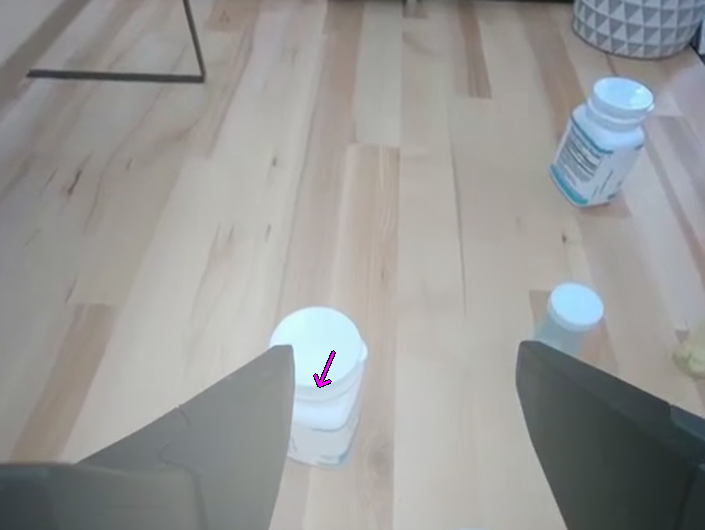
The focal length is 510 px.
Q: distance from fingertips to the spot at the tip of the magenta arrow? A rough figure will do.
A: 99 millimeters
